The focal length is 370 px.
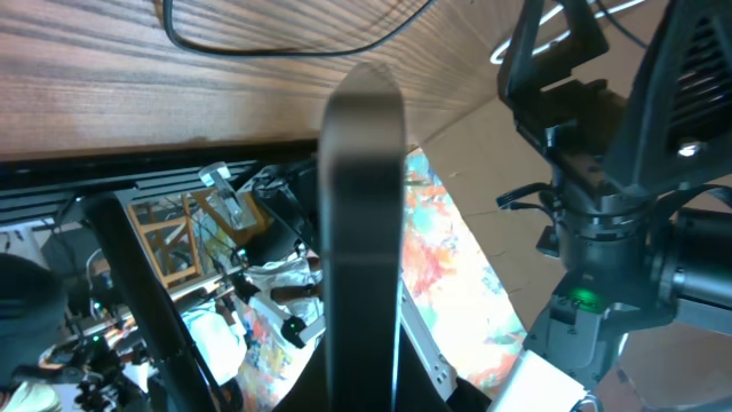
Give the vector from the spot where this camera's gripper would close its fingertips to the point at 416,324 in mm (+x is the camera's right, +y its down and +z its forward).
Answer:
(63, 110, 361)

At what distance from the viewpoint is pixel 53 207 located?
26.7cm

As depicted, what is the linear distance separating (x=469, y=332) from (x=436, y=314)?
0.273 m

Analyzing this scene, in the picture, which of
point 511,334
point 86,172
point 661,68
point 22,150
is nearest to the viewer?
point 661,68

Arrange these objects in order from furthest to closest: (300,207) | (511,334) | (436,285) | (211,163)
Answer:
(436,285) > (511,334) > (300,207) > (211,163)

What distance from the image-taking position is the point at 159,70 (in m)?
0.213

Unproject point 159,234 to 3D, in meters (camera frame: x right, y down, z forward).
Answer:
(-1.560, 0.201, 2.778)

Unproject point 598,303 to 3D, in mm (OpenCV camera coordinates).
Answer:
(160, 67, 254)

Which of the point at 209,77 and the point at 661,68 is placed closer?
the point at 661,68

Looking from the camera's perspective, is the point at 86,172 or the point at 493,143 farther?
the point at 493,143

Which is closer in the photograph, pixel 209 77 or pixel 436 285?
pixel 209 77

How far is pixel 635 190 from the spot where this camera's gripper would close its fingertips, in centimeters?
14.1

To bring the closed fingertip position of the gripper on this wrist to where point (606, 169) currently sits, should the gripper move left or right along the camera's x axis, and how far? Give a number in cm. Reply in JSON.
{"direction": "right", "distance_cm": 11.1}

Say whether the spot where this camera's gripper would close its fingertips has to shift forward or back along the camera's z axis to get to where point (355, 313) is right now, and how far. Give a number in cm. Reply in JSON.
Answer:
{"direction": "back", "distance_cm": 4.2}

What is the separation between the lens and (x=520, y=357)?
31.9 cm

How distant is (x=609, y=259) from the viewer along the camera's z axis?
0.244 meters

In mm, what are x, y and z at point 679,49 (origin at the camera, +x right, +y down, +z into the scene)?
(115, -58, 135)

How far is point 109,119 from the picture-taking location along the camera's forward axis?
0.762 feet

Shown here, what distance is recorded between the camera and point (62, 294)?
0.982m

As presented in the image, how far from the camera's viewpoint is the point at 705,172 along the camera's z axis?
0.155 m

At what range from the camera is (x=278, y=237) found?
196.3 cm

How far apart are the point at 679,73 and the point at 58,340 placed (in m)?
1.380

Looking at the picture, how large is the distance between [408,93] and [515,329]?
2.477 meters

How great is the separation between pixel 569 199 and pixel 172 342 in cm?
29.4

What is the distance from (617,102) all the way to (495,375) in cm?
292.7

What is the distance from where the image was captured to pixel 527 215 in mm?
864

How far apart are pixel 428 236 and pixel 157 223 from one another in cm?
204.0
